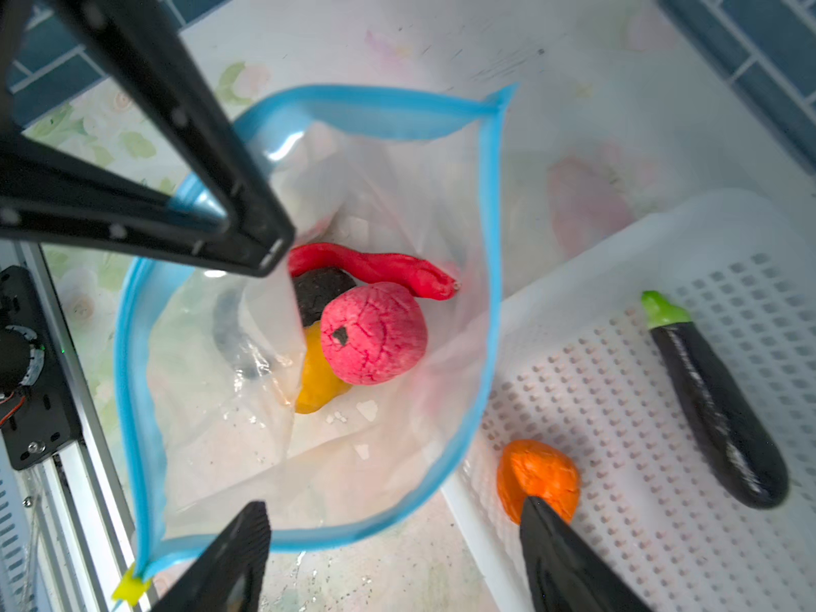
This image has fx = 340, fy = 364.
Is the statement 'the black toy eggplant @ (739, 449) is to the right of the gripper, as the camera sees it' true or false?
True.

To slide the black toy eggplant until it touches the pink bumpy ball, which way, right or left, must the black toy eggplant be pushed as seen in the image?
Left.

